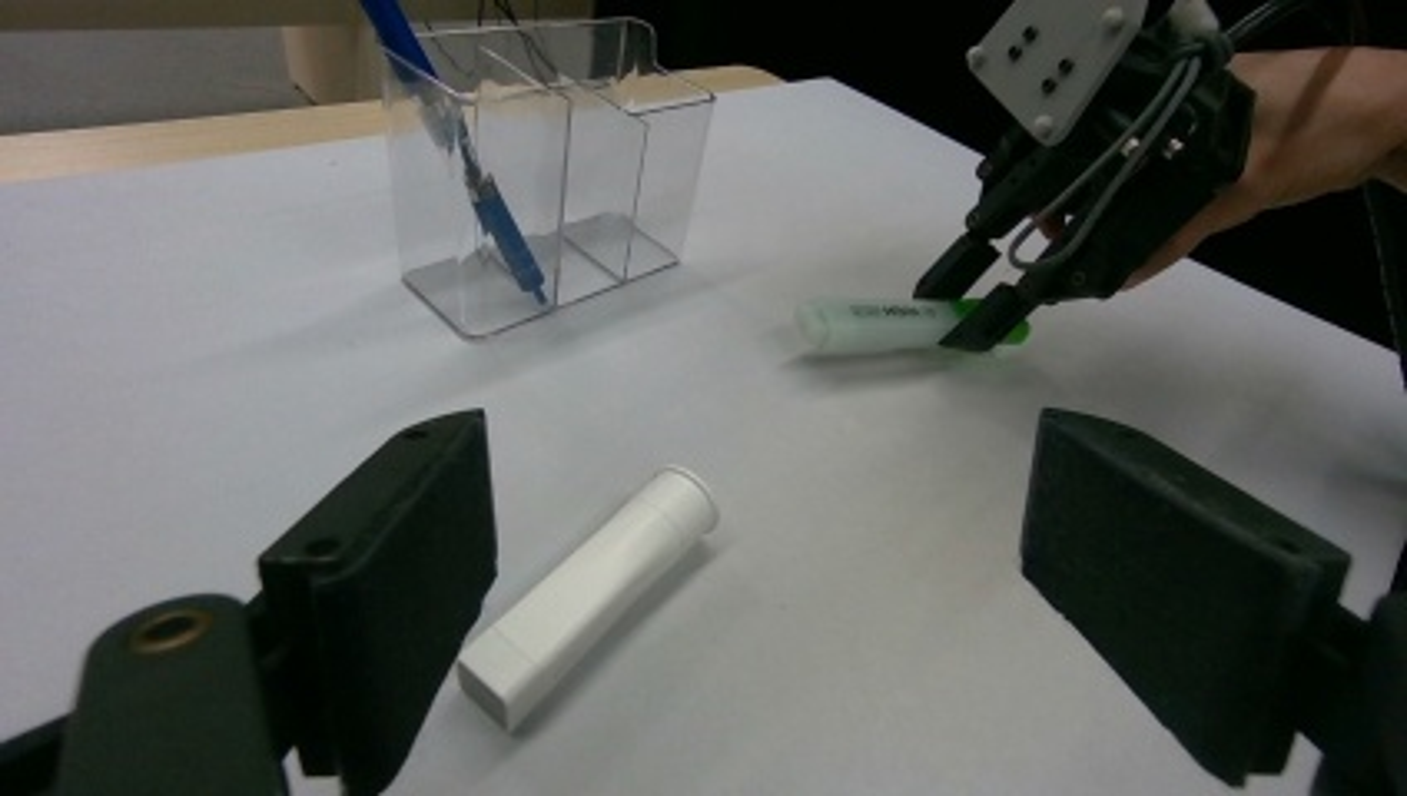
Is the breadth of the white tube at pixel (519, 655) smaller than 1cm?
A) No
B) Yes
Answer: A
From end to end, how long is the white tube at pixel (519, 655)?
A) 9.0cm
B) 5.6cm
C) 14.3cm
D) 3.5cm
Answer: A
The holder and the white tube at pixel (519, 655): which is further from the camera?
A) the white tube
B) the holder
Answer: B
